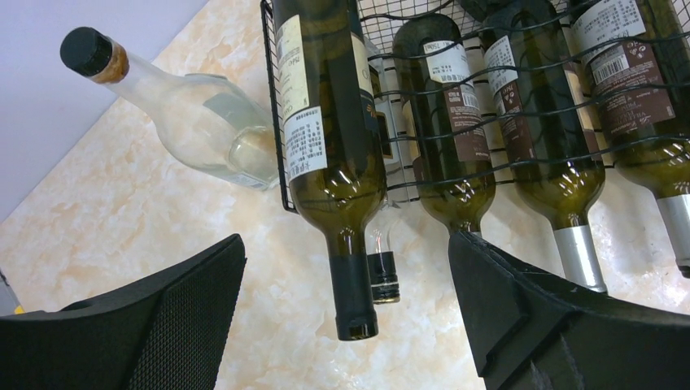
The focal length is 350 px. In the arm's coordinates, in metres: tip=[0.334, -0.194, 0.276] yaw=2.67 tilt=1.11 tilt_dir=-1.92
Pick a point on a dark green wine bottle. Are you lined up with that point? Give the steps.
Dark green wine bottle: at (336, 174)
Going straight down, the gripper lands at: (406, 262)
Offset right in the picture ~ -0.029 m
Offset up in the picture ~ 0.053 m
Picture right, in the arm's axes = (cos(yaw), sin(yaw)) = (cos(2.67), sin(2.67)) = (-0.891, 0.454)
Picture up, in the arm's axes = (-sin(yaw), cos(yaw)) = (-0.454, -0.891)
Move = offset right * picture right + offset up * picture up = -0.029 * (-0.891, 0.454) + 0.053 * (-0.454, -0.891) = (0.002, -0.060) m
Goal = tip + move = (0.334, -0.194) + (0.002, -0.060) = (0.336, -0.254) m
Distance to move = sqrt(0.002**2 + (-0.060)**2) = 0.060 m
Lined up (within 0.02 m)? 0.060 >= 0.02, so no
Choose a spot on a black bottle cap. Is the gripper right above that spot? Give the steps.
Black bottle cap: at (87, 45)
Going straight down, the gripper lands at: (406, 262)
Offset right in the picture ~ -0.161 m
Offset up in the picture ~ 0.119 m
Picture right, in the arm's axes = (cos(yaw), sin(yaw)) = (cos(2.67), sin(2.67)) = (-0.891, 0.454)
Picture up, in the arm's axes = (-sin(yaw), cos(yaw)) = (-0.454, -0.891)
Move = offset right * picture right + offset up * picture up = -0.161 * (-0.891, 0.454) + 0.119 * (-0.454, -0.891) = (0.089, -0.179) m
Goal = tip + move = (0.334, -0.194) + (0.089, -0.179) = (0.423, -0.373) m
Distance to move = sqrt(0.089**2 + (-0.179)**2) = 0.200 m
Lined up (within 0.02 m)? 0.200 >= 0.02, so no
